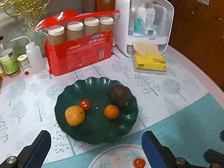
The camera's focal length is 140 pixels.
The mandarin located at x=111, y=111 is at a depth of 0.36 m.
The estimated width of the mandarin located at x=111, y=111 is 0.04 m.
